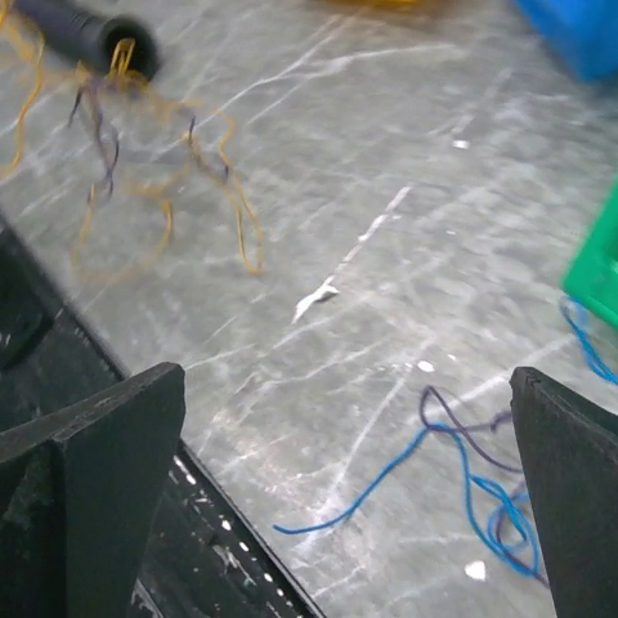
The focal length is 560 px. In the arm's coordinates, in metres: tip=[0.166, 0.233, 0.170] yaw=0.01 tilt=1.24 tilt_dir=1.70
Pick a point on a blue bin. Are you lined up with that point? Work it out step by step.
Blue bin: pixel (604, 32)
Where the gripper would land if lowered straight down: (462, 441)
Offset right in the picture ≈ 0.095 m
Offset up in the picture ≈ 0.195 m
Picture right, in the arm's axes = (cos(yaw), sin(yaw)) = (cos(0.01), sin(0.01)) = (1.000, 0.010)
Picture up, in the arm's axes = (-sin(yaw), cos(yaw)) = (-0.010, 1.000)
Move = offset right * picture right + offset up * picture up = 0.095 * (1.000, 0.010) + 0.195 * (-0.010, 1.000) = (0.093, 0.196) m
New position = tip + move = (0.166, 0.233) + (0.093, 0.196) = (0.259, 0.429) m
Length of the move = sqrt(0.093^2 + 0.196^2) = 0.217 m
Lined up (within 0.02 m)? 0.217 >= 0.02, so no
